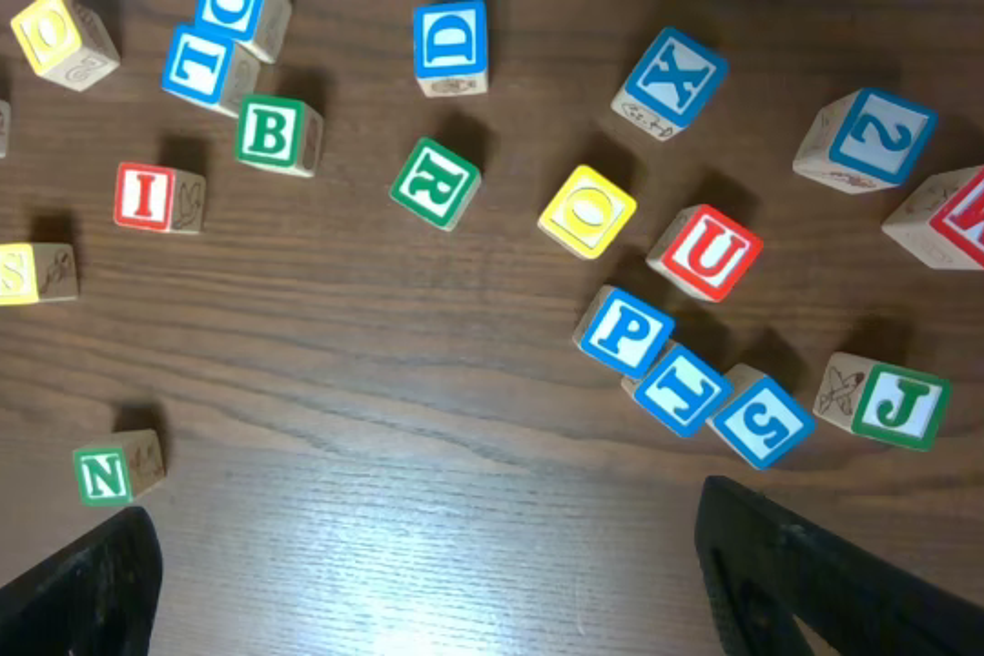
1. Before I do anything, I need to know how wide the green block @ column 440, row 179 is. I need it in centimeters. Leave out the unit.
3.3
